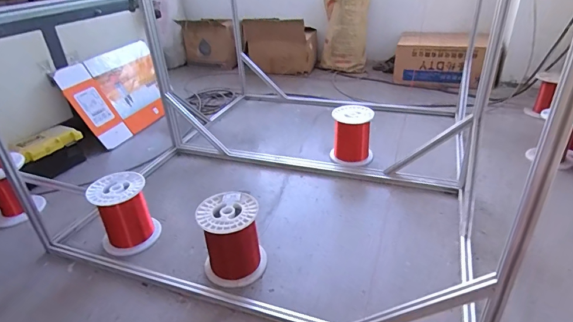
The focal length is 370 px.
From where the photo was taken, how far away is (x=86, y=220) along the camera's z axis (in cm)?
146.6

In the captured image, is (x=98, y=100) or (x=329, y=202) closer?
(x=329, y=202)

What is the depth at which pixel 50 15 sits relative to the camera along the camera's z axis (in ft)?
6.177

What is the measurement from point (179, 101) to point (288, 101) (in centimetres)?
76.8

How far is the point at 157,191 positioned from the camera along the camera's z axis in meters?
1.682

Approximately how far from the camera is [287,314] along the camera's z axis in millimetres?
1078

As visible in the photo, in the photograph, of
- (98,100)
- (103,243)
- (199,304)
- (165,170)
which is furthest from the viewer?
(98,100)

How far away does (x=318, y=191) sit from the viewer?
1581mm

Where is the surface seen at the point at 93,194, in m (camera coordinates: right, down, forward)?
(-0.664, 0.116, 1.258)

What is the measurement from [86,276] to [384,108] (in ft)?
5.779

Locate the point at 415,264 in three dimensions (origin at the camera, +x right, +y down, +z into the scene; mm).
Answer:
(424, 342, 1208)

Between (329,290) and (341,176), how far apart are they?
0.626 meters

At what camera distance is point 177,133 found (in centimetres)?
207.0

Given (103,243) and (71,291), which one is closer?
(71,291)

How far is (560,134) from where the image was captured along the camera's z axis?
1.868 feet

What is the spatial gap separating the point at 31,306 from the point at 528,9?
2.763 m

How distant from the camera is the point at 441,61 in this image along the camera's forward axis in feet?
8.187

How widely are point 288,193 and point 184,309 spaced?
0.658 meters

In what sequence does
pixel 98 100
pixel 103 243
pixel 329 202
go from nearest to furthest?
pixel 103 243 → pixel 329 202 → pixel 98 100

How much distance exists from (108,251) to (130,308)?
0.292m

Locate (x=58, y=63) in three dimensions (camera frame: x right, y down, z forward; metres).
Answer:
(-1.215, -0.518, 1.946)

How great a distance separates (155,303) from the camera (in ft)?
3.694

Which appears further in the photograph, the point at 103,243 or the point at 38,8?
the point at 38,8
